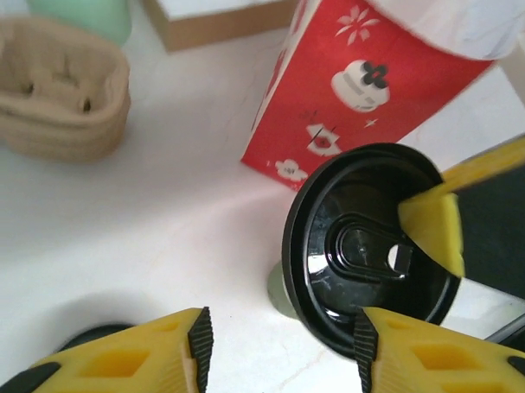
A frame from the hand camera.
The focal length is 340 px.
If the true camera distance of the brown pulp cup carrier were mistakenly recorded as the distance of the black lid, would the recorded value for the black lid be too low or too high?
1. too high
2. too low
1. too high

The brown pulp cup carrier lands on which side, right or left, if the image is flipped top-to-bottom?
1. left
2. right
1. left

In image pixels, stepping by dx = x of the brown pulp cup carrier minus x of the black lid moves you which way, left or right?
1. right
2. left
2. left

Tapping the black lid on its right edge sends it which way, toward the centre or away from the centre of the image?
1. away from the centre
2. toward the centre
2. toward the centre

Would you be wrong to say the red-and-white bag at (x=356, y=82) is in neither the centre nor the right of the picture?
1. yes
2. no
1. yes

